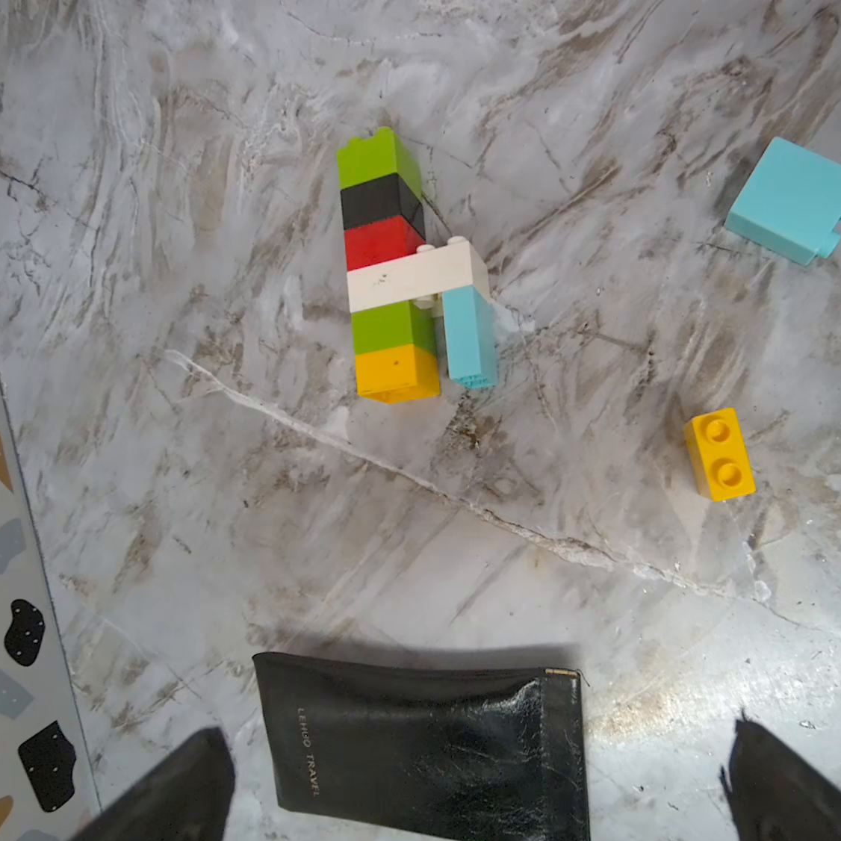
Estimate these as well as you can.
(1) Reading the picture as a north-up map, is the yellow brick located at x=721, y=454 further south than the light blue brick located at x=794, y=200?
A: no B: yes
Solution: B: yes
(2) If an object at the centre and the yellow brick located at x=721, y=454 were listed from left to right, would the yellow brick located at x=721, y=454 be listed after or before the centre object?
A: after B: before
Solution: A: after
